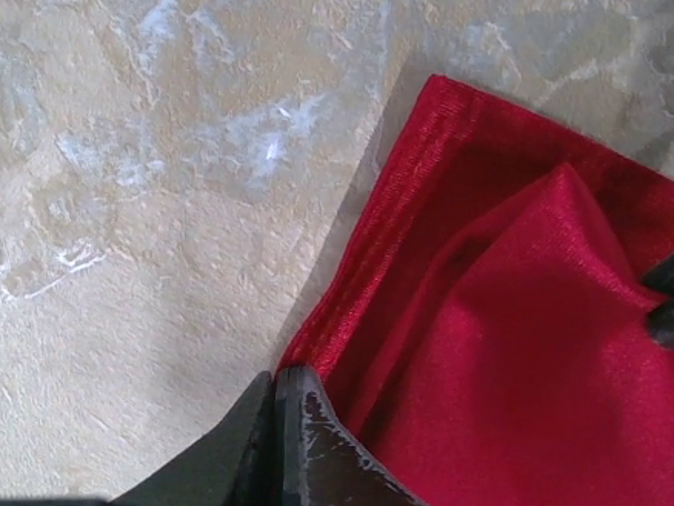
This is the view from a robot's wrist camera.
Should the TCP slide left or right to align with the cloth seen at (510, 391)? Reply in plain English.
=> Right!
